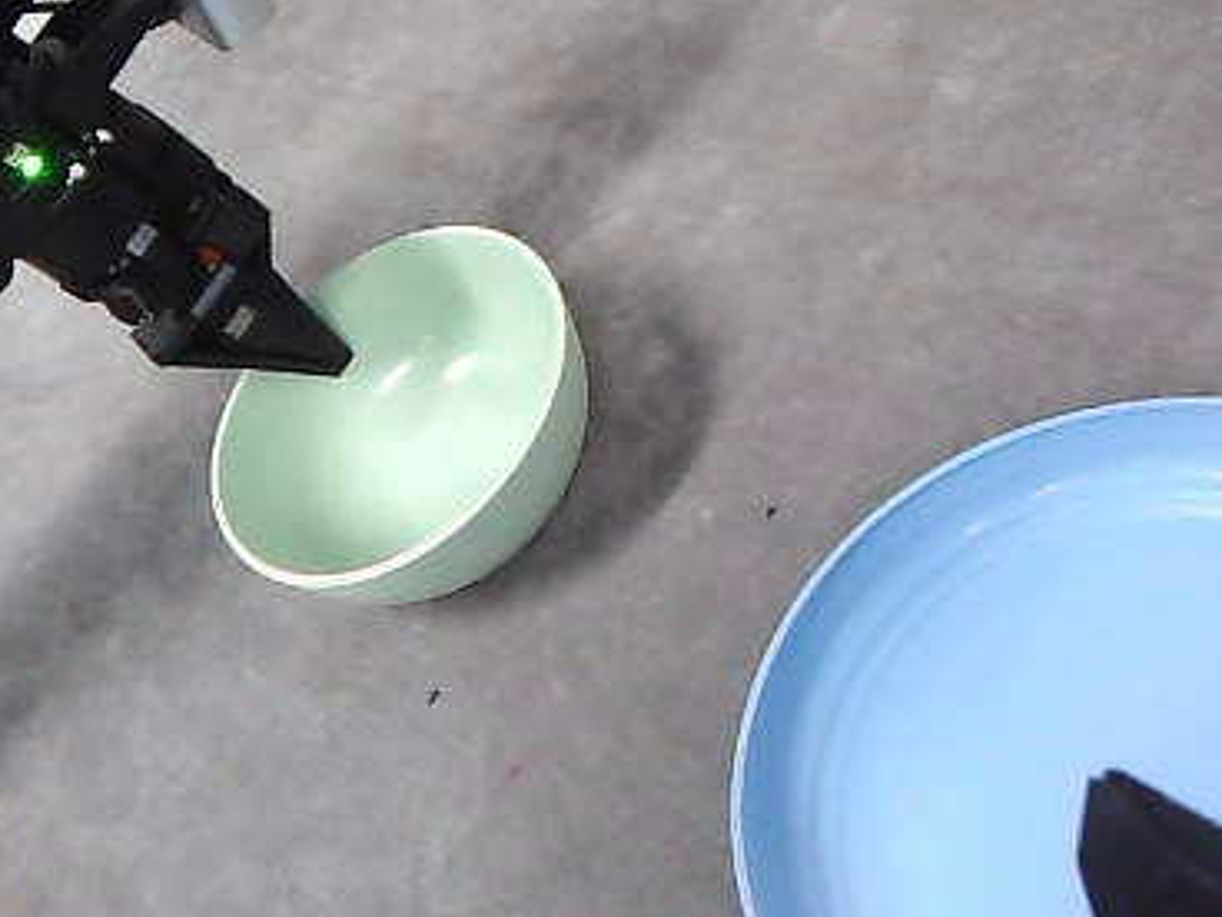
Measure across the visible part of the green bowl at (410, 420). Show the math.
Physical size ≈ 13.2 cm
Edge pixels: (281, 582), (546, 267)
Size in the image = √((546 − 281)² + (582 − 267)²) = 412 px
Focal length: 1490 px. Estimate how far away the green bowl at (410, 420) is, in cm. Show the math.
Depth = focal length × physical size / size in the image = 1490 × 13.2 / 412 = 47.7 cm
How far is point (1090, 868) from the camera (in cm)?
12.2
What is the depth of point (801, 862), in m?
0.376
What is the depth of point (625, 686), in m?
0.444
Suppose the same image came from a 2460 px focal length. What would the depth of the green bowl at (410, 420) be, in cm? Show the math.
Depth = focal length × physical size / size in the image = 2460 × 13.2 / 412 = 78.8 cm
